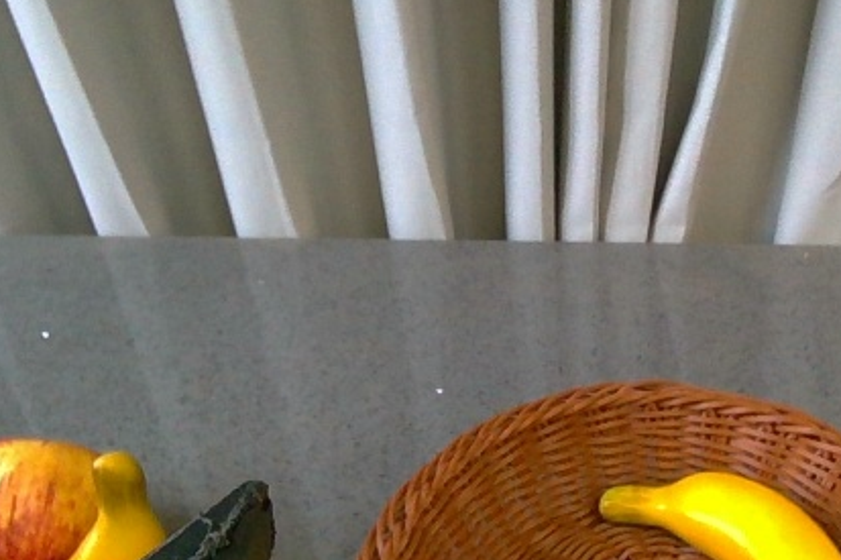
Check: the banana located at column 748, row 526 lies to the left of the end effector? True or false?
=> False
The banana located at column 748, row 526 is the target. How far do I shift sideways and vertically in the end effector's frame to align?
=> 77 millimeters to the right; 171 millimeters down
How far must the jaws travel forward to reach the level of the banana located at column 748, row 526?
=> ~175 millimeters
